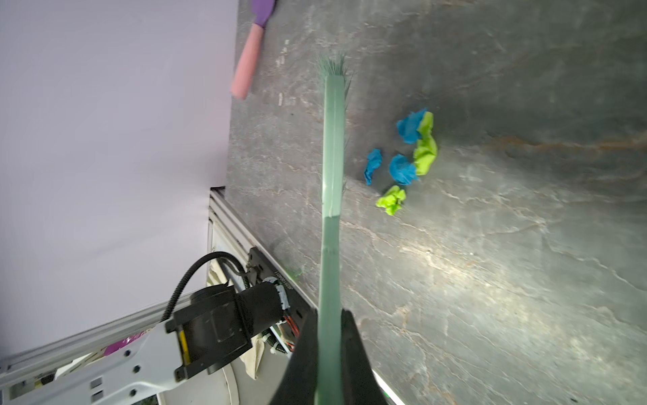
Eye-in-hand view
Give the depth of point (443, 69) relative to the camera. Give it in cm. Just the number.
18.0
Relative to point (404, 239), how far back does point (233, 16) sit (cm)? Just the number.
19.8
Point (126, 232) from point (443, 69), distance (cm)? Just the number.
62.7
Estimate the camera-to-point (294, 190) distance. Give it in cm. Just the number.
32.9
